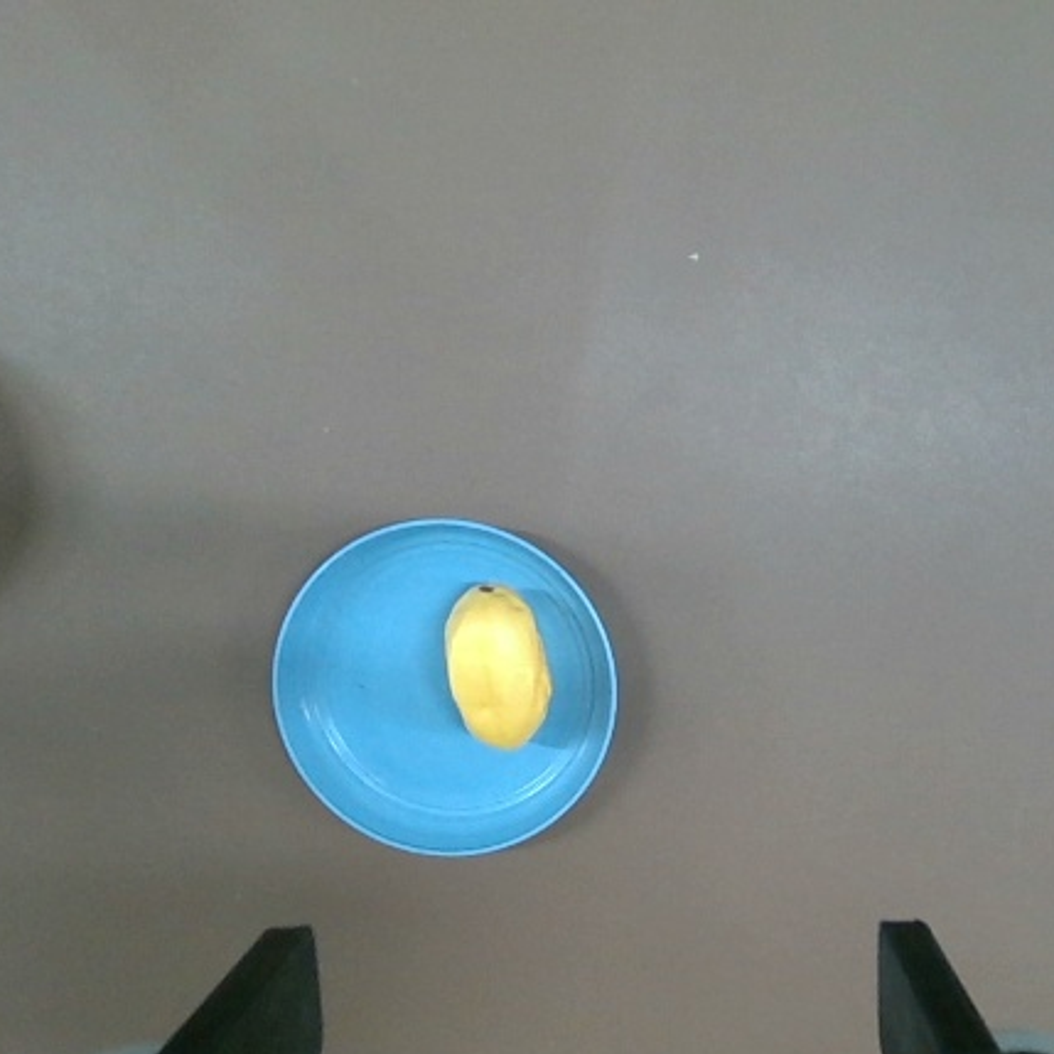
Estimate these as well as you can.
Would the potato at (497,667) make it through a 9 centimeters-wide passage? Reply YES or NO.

YES

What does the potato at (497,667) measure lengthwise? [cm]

9.0 centimeters

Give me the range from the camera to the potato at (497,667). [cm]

50.0 centimeters

